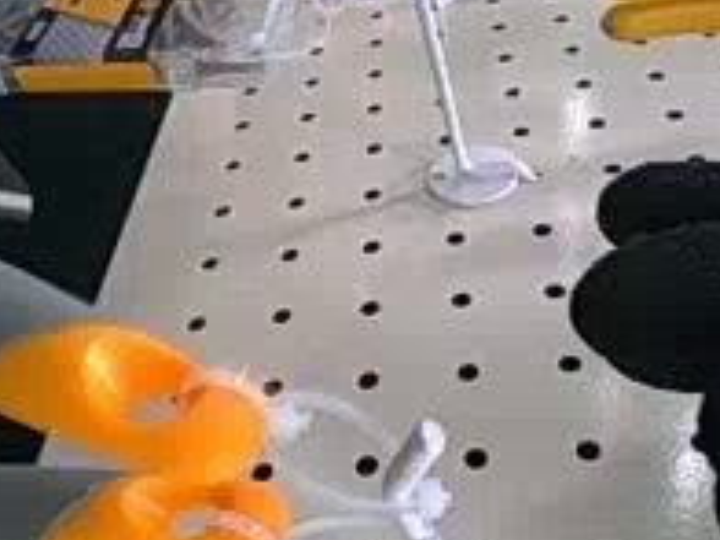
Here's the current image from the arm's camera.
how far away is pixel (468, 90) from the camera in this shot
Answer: 0.341 m
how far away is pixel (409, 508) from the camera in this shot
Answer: 0.105 m
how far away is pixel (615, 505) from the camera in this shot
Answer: 0.195 m
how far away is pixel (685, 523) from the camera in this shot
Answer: 0.189 m
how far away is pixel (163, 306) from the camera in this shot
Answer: 0.272 m
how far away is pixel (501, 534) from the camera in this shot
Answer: 0.194 m
